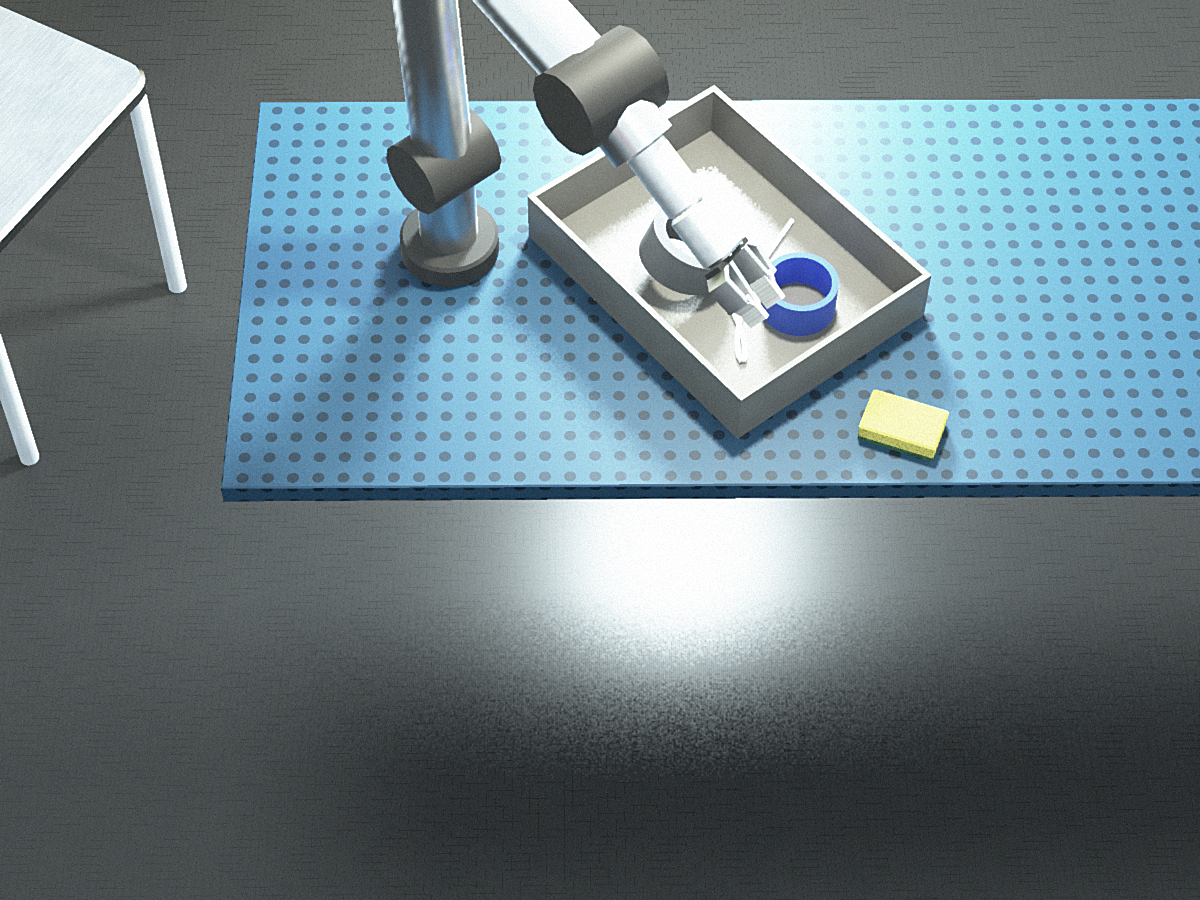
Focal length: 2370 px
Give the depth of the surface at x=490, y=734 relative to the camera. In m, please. 3.27 m.
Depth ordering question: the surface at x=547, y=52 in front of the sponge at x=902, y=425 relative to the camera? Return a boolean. True
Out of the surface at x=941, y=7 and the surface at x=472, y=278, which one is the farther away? The surface at x=941, y=7.
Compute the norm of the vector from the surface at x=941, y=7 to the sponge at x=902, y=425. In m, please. 1.55 m.
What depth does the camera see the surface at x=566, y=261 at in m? 2.91 m.
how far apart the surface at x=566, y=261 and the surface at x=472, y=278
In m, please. 0.12 m.
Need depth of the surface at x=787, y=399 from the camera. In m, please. 2.80 m.
